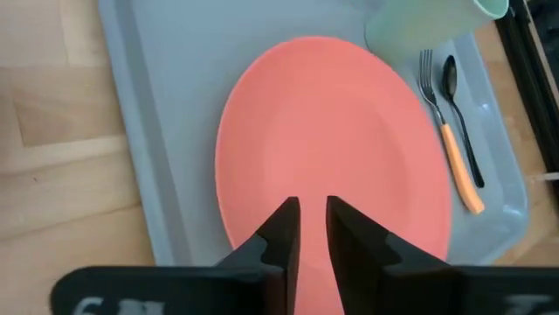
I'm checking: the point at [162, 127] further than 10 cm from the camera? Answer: yep
